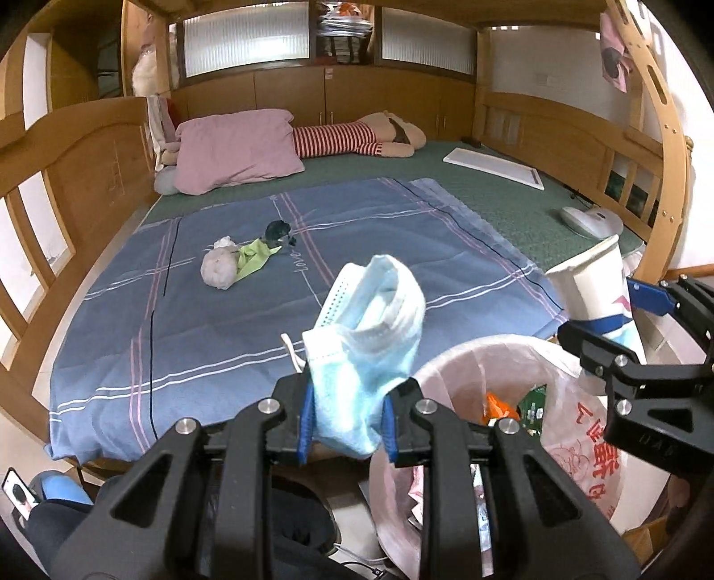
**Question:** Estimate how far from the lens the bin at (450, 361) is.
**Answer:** Approx. 0.257 m

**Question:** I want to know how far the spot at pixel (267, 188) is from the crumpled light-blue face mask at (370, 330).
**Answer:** Approx. 0.855 m

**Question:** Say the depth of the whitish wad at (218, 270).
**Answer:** Approx. 0.424 m

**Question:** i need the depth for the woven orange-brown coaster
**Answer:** Not in view

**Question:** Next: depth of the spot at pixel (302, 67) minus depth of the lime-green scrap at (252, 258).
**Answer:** Approx. 0.633 m

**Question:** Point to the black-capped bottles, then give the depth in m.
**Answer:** Black-capped bottles not found

